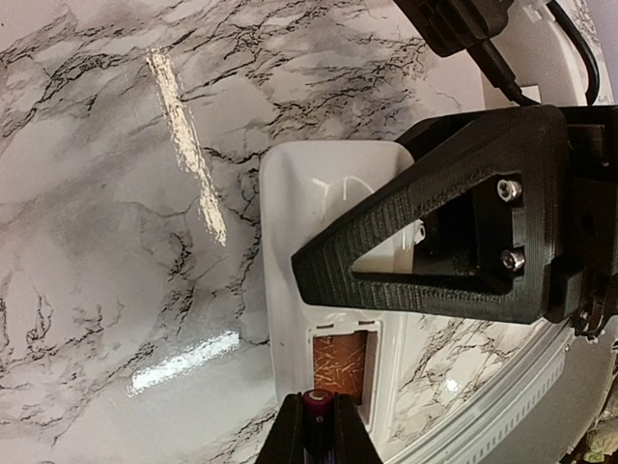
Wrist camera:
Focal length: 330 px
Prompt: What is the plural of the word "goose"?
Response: The plural of "goose" is "geese".

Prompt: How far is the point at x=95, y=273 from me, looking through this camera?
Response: 12 cm

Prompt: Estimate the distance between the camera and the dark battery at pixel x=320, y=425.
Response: 8 cm

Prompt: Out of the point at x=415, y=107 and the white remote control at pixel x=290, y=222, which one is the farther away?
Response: The point at x=415, y=107

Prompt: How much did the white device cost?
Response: I can't tell its price from a photo.

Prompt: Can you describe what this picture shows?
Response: A black gripper is over a white handheld device with an open compartment on a grey and white marble-patterned surface, while dark jaws at the bottom edge hold a small cylindrical object.

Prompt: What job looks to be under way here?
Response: It looks like a battery is being put into or taken out of a remote control.

